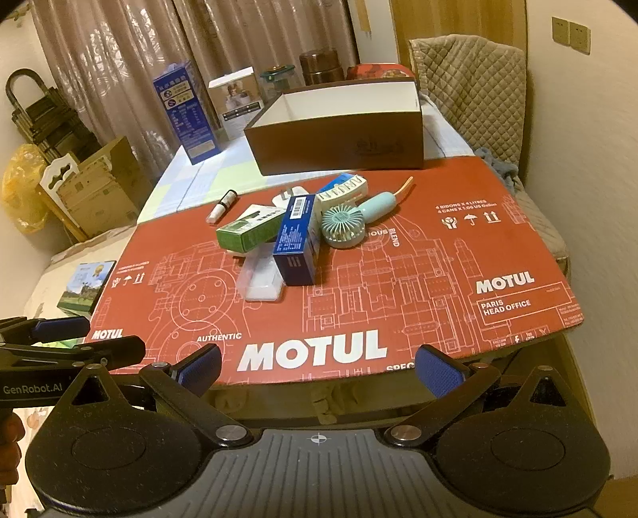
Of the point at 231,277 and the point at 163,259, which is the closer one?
the point at 231,277

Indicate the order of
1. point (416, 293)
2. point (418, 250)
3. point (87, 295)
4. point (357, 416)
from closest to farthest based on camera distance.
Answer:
point (416, 293) → point (418, 250) → point (357, 416) → point (87, 295)

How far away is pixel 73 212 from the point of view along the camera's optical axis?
111.9cm

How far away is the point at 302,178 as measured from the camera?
1.864 feet

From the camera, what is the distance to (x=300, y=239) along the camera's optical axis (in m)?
0.36

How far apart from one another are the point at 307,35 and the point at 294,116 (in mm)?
975

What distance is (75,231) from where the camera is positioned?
1193 millimetres

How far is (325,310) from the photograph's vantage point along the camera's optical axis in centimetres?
36.5

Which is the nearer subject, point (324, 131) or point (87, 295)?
point (324, 131)

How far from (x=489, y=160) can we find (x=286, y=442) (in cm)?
99.1

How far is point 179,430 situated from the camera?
0.176 feet

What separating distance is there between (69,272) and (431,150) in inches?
61.92

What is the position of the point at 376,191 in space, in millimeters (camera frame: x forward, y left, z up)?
(495, -101, 145)

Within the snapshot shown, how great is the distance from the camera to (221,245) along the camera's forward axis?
0.42 meters

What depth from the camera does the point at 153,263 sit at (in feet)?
1.67

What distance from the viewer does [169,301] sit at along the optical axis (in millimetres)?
436

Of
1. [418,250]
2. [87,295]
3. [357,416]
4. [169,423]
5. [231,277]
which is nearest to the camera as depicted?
[169,423]

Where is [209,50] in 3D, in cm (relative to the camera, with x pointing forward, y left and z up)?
(119.6, 59.1, 122.6)

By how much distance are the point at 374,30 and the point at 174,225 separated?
101.4cm

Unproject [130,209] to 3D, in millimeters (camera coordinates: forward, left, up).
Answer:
(1201, 902, 319)

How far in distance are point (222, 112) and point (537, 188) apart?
1119mm

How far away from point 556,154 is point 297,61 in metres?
1.35
